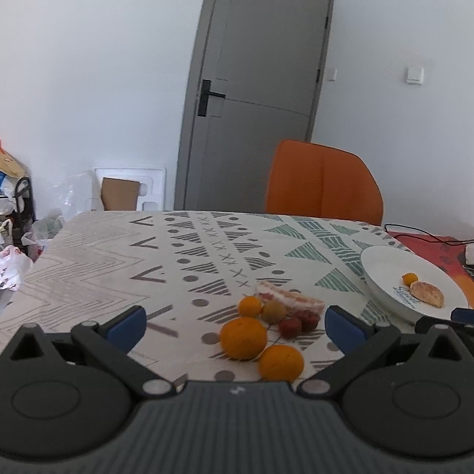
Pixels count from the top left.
Q1. Which one is closer to the lens, the small orange fruit near column 243, row 336 or the yellow-brown fruit near column 273, row 310, in this image?
A1. The small orange fruit.

Q2. Between the yellow-brown fruit near column 273, row 310 and the white plate near column 384, row 265, how far is it? Round it.
A2. About 10 inches.

Q3. Tell me the distance between the camera and the white plate near column 384, row 265. Round it.
A3. About 16 inches.

Q4. Give me the width of the yellow-brown fruit near column 273, row 310, please. Round it.
A4. About 1 inch.

Q5. I'm wondering whether the small orange fruit near column 243, row 336 is less wide than 2.9 inches.
A5. Yes.

